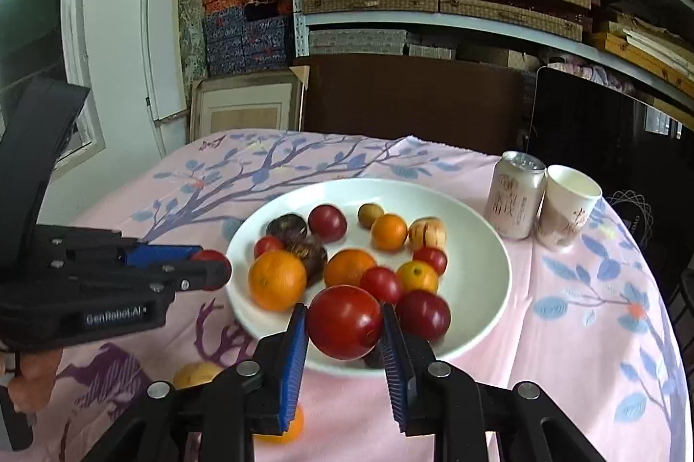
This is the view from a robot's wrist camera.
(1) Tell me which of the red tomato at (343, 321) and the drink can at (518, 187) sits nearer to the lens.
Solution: The red tomato
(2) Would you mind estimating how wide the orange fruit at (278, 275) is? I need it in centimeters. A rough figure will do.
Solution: ~4 cm
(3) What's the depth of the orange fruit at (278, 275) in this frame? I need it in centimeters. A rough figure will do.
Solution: ~22 cm
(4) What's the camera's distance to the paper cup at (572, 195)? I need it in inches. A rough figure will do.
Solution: ~10 in
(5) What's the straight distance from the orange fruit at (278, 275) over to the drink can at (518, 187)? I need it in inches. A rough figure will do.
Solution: ~10 in
